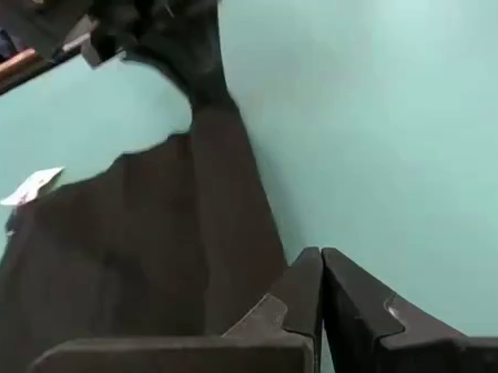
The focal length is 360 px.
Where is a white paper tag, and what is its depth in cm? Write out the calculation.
Pixel: (42, 177)
Edges: (11, 205), (54, 167)
Apparent size = sqrt((54 - 11)^2 + (205 - 167)^2) = 57 px
Real size: about 5.6 cm
Depth = focal length * real size / apparent size = 360 * 5.6 / 57 = 35.4 cm
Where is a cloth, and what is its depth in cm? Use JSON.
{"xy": [163, 227], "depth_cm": 27.3}
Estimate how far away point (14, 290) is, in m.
0.285
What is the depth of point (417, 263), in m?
0.210
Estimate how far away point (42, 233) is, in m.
0.311
